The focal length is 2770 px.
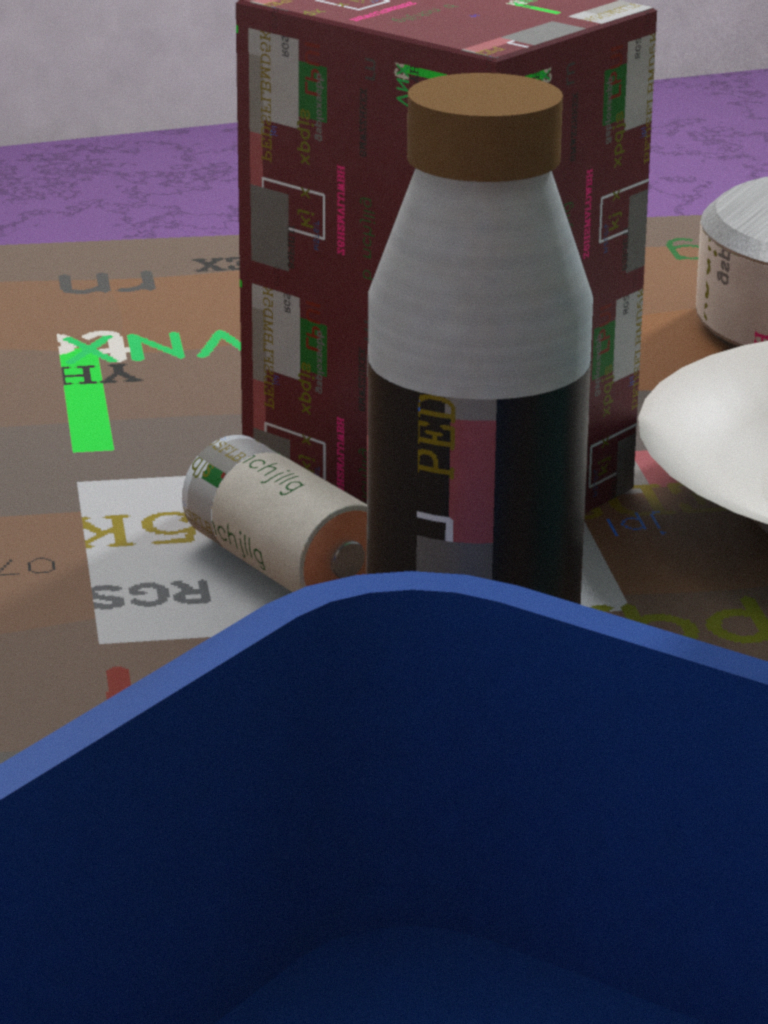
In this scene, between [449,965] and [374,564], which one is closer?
[449,965]

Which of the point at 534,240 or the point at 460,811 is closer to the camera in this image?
the point at 460,811

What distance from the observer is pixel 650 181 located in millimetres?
3213

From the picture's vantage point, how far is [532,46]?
2.013 feet

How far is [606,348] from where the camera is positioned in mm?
669

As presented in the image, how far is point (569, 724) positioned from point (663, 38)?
3.19 metres

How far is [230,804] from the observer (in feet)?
1.54

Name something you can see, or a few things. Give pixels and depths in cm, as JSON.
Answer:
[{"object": "battery", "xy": [275, 514], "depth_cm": 63.1}]

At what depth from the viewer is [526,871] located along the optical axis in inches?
19.48

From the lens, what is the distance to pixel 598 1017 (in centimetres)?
48.4

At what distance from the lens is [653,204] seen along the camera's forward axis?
3136 millimetres

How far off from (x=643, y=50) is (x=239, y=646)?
9.52 inches

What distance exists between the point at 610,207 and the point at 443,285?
0.428 feet

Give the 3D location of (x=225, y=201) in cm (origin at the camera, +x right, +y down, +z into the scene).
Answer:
(-18.0, -35.2, 313.4)

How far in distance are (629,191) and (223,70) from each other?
2777mm

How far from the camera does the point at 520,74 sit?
2.007 ft

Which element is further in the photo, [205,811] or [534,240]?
[534,240]

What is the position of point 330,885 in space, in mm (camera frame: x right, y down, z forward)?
(-10, 68, 500)
